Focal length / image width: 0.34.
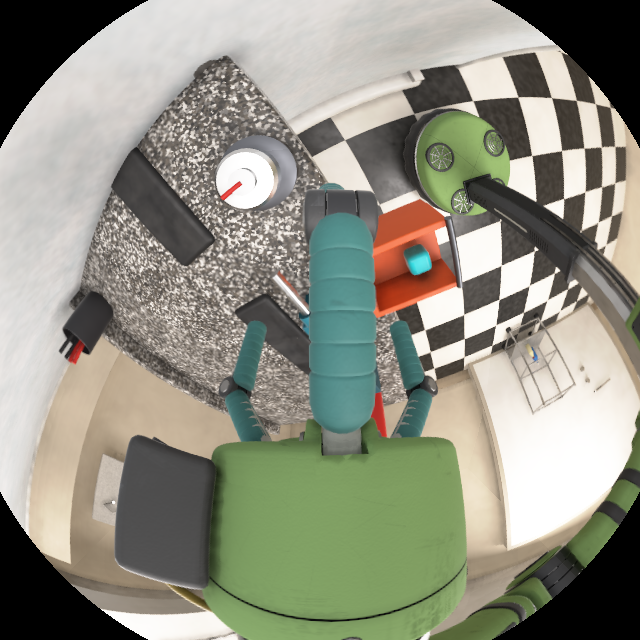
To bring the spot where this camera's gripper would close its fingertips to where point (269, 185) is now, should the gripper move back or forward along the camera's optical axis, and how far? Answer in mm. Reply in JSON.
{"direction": "forward", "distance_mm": 50}

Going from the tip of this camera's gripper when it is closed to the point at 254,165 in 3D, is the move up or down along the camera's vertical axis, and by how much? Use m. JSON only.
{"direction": "up", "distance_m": 0.130}

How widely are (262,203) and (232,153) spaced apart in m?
0.06

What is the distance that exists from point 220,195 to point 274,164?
2.52 inches

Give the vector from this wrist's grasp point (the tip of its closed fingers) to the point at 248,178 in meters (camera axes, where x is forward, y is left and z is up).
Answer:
(0.037, 0.072, 0.116)

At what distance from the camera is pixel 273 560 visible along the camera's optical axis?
0.02m

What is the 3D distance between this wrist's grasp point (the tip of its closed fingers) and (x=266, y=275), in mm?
235

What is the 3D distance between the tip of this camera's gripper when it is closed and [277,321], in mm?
286

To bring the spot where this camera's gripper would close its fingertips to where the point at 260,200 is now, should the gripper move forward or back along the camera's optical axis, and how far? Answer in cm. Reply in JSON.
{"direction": "forward", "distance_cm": 6.1}

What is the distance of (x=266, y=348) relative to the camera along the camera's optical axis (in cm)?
48.1

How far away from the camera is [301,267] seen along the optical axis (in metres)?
0.33

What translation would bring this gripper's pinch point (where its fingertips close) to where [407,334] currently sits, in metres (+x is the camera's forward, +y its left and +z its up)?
(0.006, -0.052, -0.026)

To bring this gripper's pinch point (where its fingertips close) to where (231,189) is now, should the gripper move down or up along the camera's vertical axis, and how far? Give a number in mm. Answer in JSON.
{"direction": "up", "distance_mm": 109}

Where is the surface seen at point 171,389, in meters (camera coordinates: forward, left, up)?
(1.825, 1.537, -0.719)

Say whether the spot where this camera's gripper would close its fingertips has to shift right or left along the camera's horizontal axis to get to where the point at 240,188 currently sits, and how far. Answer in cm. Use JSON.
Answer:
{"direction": "left", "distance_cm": 8.2}

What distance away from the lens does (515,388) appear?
168.0 centimetres

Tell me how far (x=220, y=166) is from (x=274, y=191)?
62 millimetres

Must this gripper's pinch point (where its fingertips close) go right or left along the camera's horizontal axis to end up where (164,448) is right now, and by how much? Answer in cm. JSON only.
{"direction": "left", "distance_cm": 3.9}

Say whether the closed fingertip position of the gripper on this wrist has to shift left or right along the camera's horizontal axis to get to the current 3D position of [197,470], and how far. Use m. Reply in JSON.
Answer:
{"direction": "left", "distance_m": 0.032}

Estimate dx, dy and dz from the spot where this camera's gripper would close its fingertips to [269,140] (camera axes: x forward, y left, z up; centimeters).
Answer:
(4.7, 6.0, 17.8)
